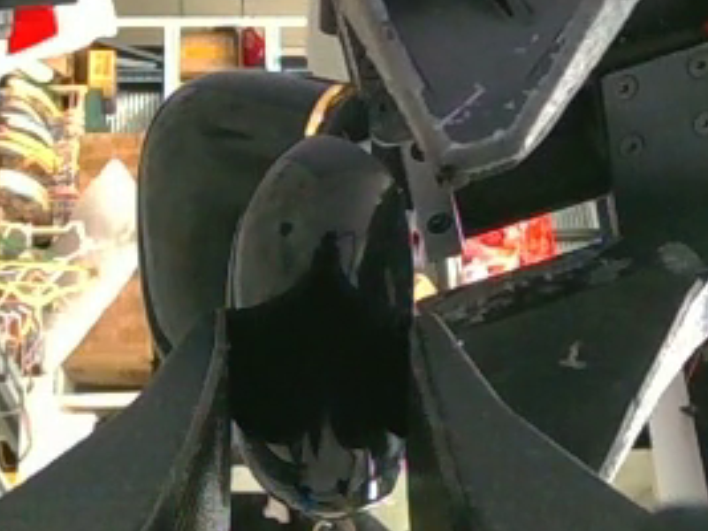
1. In this photo, does the spot at pixel x=271, y=134 lie less than 10 centimetres from the point the shot was taken from?
nope
2. Is the distance from the camera to the spot at pixel x=452, y=452 greater than the distance to the spot at pixel x=149, y=86?
nope
3. Let me know the depth of the spot at pixel x=499, y=346. [cm]
23.6 centimetres
4. Depth to the spot at pixel x=658, y=160, please. [cm]
26.2 centimetres
